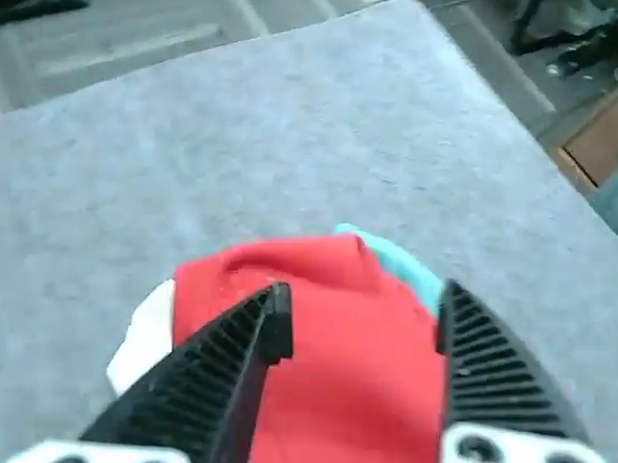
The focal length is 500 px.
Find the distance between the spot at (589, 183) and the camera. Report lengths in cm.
111.4
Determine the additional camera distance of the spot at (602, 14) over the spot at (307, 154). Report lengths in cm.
135.7
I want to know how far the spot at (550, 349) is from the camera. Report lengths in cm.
35.4
